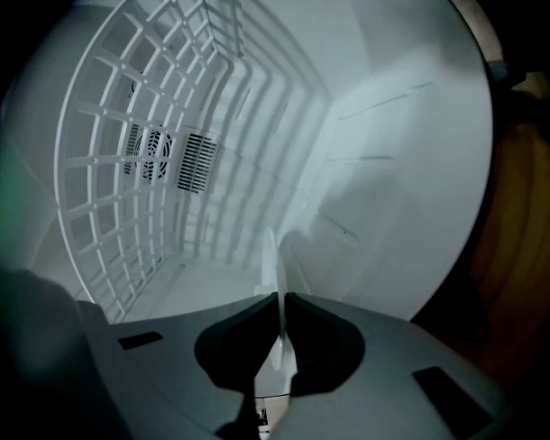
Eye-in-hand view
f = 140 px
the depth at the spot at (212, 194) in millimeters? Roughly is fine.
204 mm

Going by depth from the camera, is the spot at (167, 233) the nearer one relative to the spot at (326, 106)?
no

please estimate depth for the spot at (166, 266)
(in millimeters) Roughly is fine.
198 mm

